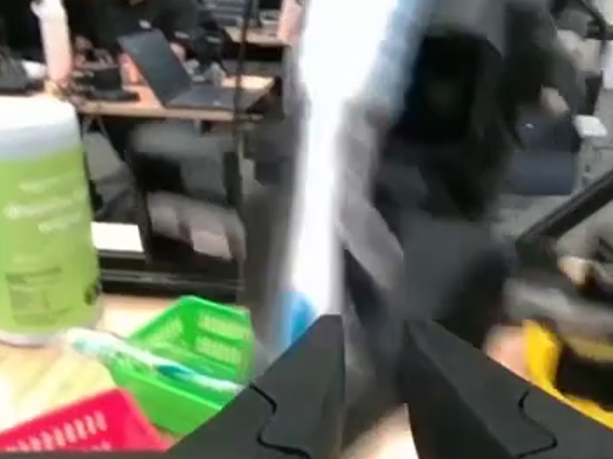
Question: After a top-bottom mirror of this image, would the part of the green basket at column 198, row 335 sit in the left or right half?
Answer: left

Question: If you ran np.fliplr on the photo, which side would the green basket at column 198, row 335 appear on, left or right?
Answer: right

